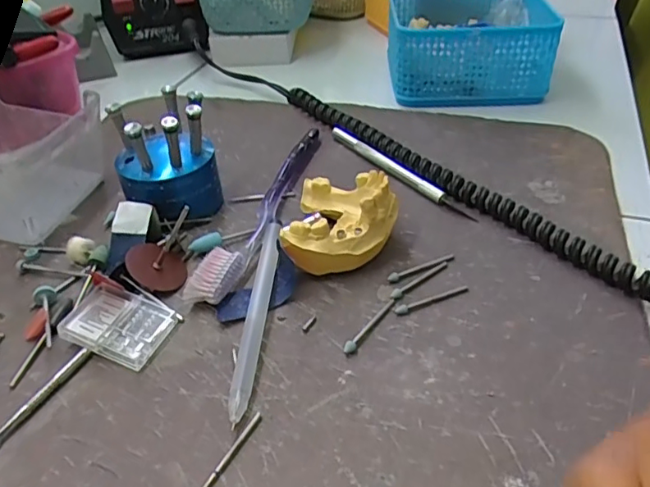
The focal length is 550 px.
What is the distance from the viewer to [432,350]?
255mm

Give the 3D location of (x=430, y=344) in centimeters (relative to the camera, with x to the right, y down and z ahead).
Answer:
(4.9, 4.7, 25.8)

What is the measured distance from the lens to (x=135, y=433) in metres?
0.227

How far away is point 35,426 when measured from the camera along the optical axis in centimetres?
23.1

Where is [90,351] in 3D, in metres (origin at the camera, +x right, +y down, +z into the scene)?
(-0.109, 0.050, 0.257)

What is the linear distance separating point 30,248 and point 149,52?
0.321 m

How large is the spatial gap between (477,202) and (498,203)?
0.013 metres

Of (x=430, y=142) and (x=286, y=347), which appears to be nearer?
(x=286, y=347)

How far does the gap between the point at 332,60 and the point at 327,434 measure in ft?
1.393

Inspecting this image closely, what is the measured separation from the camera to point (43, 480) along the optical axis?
0.213m

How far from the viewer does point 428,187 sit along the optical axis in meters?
0.350

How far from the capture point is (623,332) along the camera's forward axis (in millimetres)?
258

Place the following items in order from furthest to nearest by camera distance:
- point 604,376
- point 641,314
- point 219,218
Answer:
1. point 219,218
2. point 641,314
3. point 604,376

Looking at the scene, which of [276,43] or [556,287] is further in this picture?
[276,43]

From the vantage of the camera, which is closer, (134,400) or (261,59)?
(134,400)

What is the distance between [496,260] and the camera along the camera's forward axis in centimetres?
30.3

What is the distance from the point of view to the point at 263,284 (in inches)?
11.02

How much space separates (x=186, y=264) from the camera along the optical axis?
0.311 m

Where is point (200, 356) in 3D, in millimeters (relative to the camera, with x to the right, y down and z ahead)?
(-58, 53, 258)

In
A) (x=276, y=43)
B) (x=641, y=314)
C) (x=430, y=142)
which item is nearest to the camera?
(x=641, y=314)

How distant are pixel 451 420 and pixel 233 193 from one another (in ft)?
0.683

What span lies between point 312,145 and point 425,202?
103 millimetres

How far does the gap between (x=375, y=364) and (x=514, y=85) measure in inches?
11.86
